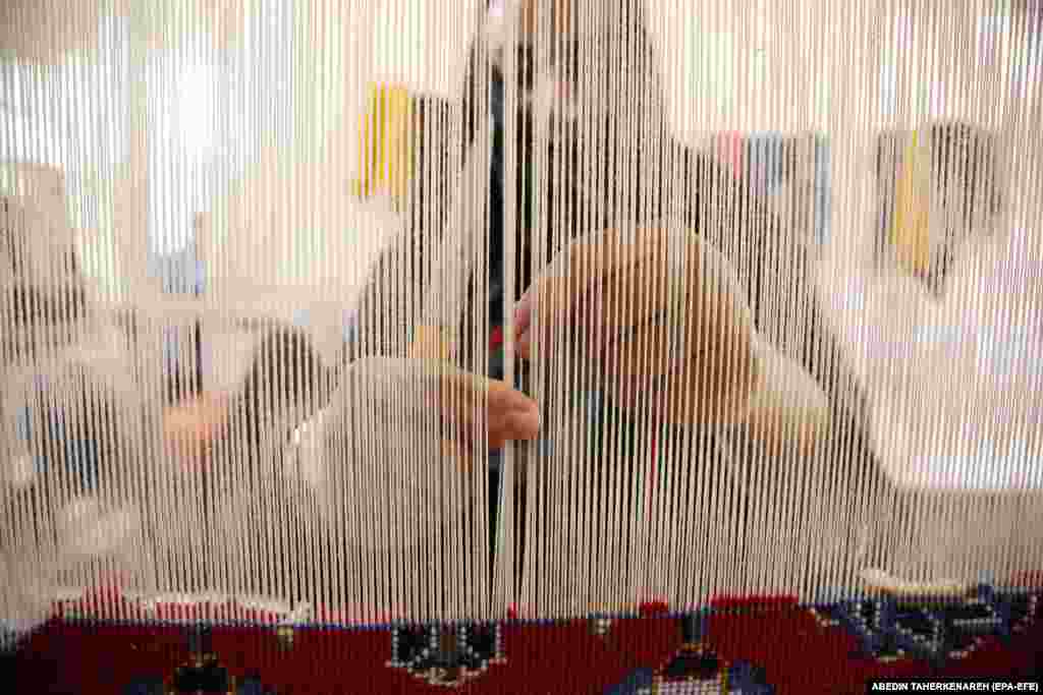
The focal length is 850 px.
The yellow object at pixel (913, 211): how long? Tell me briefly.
0.7 ft.
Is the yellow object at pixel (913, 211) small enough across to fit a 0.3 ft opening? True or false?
true
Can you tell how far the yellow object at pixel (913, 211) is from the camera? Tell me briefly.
That's 4.1 ft.
